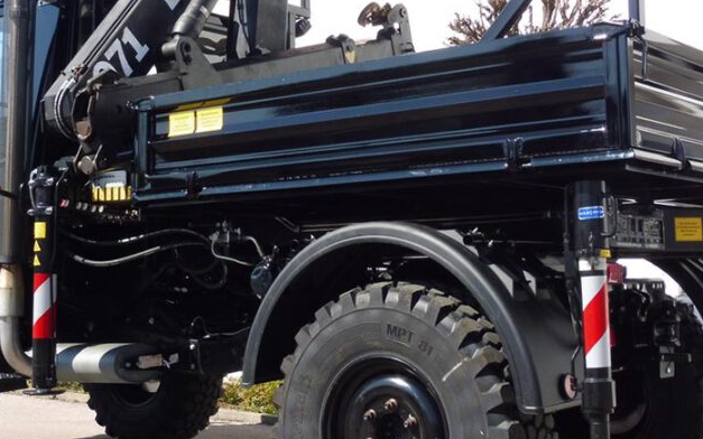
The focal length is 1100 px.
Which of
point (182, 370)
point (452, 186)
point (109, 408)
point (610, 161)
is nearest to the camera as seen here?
point (610, 161)

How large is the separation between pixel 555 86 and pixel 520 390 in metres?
1.11

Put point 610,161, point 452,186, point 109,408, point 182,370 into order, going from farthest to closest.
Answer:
point 109,408
point 182,370
point 452,186
point 610,161

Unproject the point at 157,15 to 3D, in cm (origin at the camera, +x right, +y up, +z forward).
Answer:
(-109, 115, 611)

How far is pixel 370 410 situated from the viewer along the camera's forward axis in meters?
4.55

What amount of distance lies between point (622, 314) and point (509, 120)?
4.92 ft

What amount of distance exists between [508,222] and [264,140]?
49.0 inches

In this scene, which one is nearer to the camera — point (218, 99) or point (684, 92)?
point (684, 92)

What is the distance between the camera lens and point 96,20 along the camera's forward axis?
6.53 meters

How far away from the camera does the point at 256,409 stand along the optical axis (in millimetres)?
9613

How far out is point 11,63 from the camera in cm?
618

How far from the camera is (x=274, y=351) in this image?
5.02 metres

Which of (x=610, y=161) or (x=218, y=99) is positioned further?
(x=218, y=99)

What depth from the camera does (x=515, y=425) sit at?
4066 millimetres

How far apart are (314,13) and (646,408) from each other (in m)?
7.29

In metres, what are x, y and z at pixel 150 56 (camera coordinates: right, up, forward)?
(-1.13, 0.92, 6.12)

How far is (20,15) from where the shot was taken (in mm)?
6186

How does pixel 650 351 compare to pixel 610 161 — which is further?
pixel 650 351

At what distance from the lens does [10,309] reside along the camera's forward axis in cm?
609

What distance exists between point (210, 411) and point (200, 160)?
2.98 metres

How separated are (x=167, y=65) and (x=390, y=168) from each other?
84.0 inches

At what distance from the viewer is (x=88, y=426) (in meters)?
9.05

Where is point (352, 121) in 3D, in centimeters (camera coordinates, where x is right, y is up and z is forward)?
(0, 41, 461)
